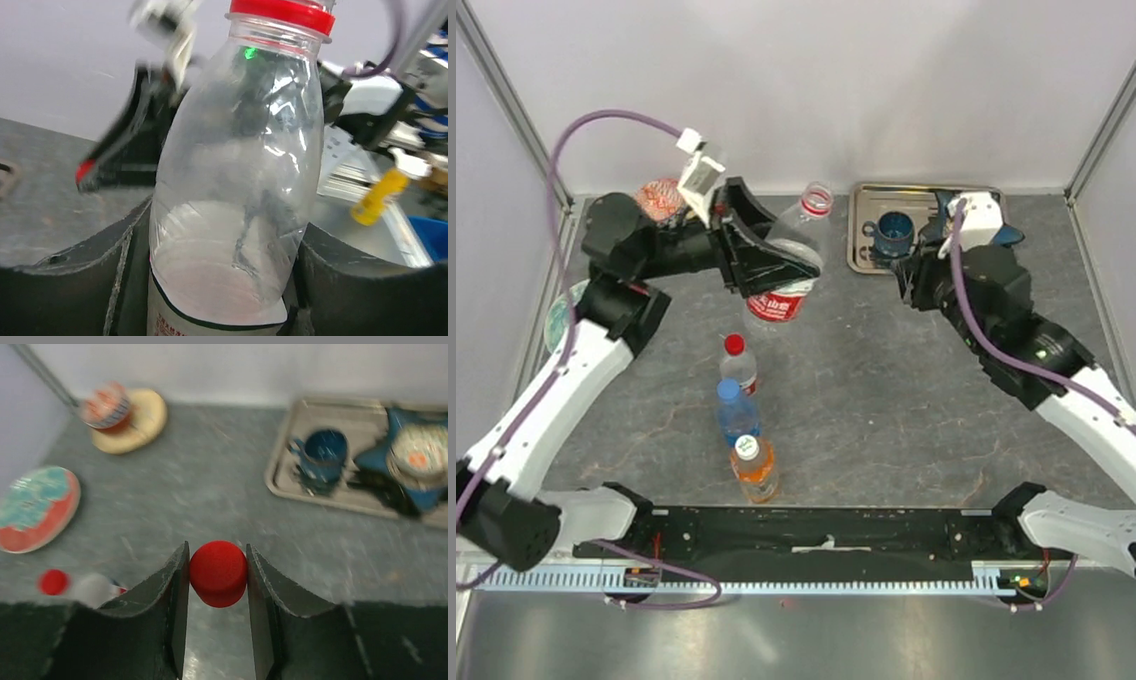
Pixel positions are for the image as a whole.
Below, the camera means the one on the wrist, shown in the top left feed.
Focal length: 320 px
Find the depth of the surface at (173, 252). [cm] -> 8.9 centimetres.
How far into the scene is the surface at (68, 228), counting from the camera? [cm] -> 60.3 centimetres.
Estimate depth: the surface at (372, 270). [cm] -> 6.3 centimetres.
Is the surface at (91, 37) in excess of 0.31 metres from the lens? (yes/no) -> Yes.
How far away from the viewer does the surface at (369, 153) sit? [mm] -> 1259 millimetres.
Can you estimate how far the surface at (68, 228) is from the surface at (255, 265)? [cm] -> 60.9 centimetres.
